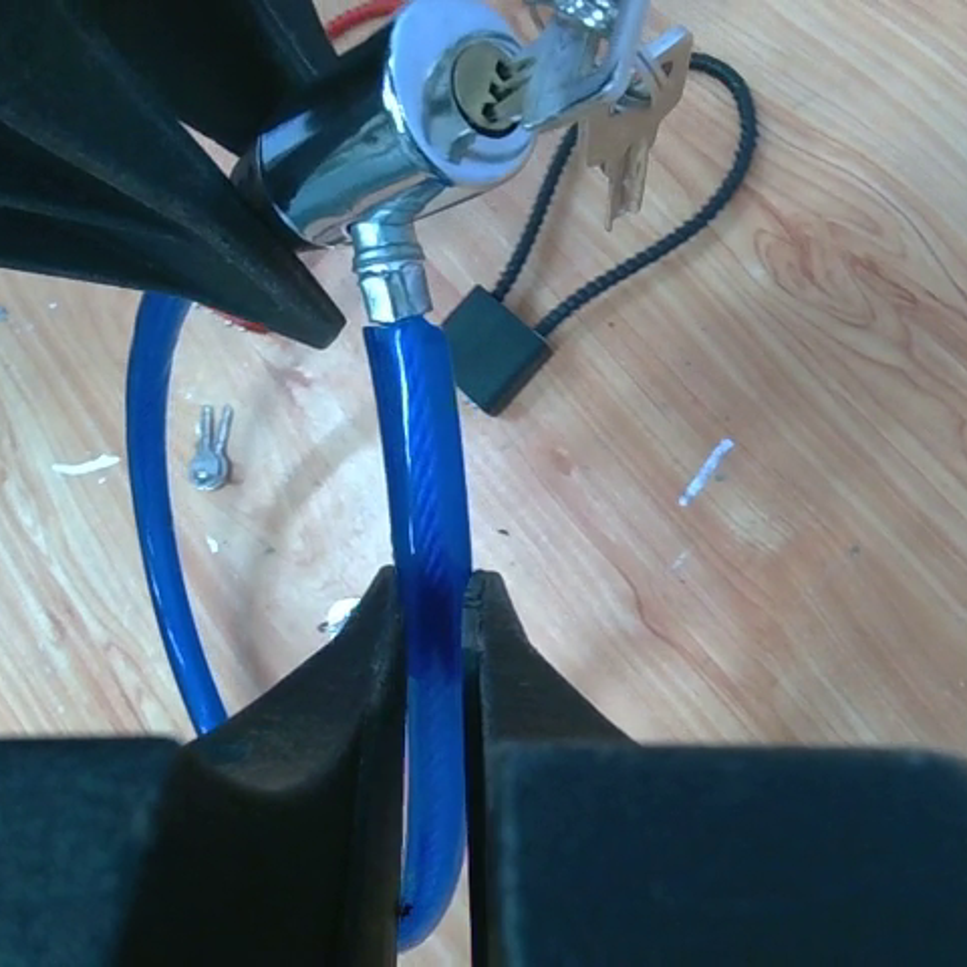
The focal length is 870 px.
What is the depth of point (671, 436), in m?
0.28
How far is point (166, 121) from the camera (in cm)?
12.1
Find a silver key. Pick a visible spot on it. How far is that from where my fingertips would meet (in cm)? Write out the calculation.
Where the fingertips would meet: at (447, 592), depth ≈ 14.9 cm
Silver key: at (208, 468), depth ≈ 33.8 cm
Ahead = object depth - fingertip depth = 33.8 - 14.9 = 18.9 cm
Right of the fingertips ≈ -10.1 cm
Down from the fingertips ≈ -2.3 cm
Straight-line distance = sqrt(ahead^2 + right^2 + down^2) = sqrt(18.9^2 + (-10.1)^2 + (-2.3)^2) = 21.6 cm
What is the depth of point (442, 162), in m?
0.11
